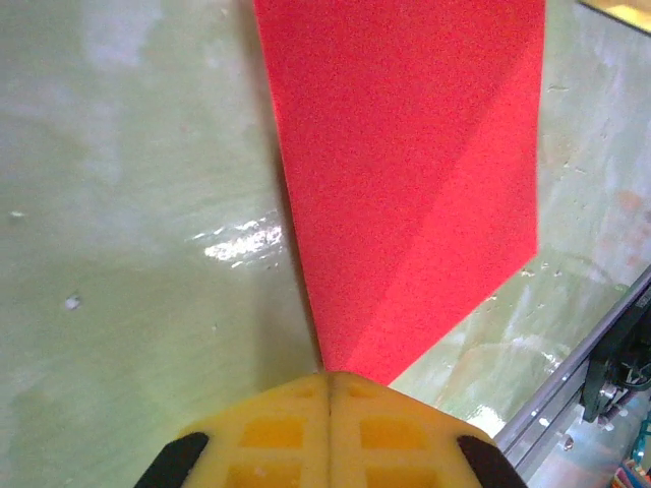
<question>Determine the distance from the spot at pixel (603, 462) to the red paper located at (407, 173). Measure in millimetres. Leave out the unit.</question>
<answer>572</answer>
<question>Measure the straight-line distance from the spot at pixel (389, 86) to the spot at pixel (369, 299). Measure in millimetres. Leave out the unit.</question>
<answer>49</answer>
<question>Checking: how far is the spot at pixel (369, 299) from my camera right now? Measure in millimetres. Leave out the unit.</question>
<answer>99</answer>
<question>Is the red paper located at (407, 173) out past 55 millimetres from the camera?</question>
<answer>yep</answer>
<question>distance from camera to the spot at pixel (389, 86)? Measure in millimetres. Leave out the unit.</question>
<answer>83</answer>
